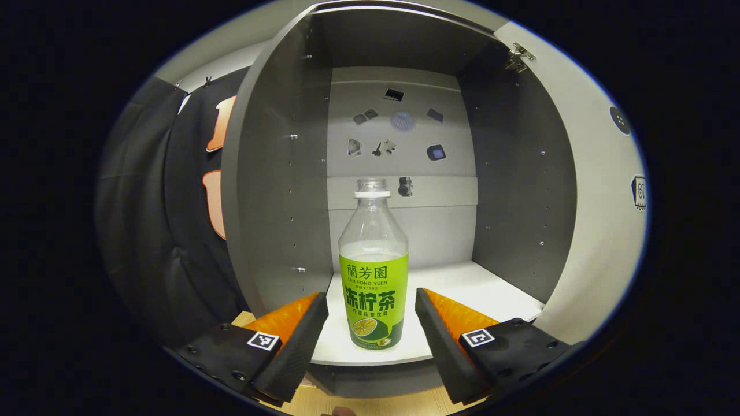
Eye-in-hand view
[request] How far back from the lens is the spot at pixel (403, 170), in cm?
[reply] 40.1 cm.
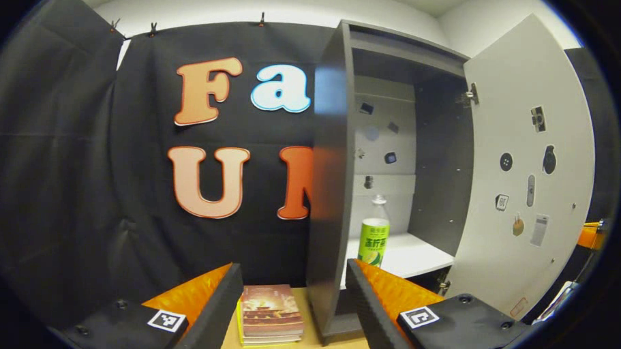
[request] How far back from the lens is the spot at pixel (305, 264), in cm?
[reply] 85.6 cm.
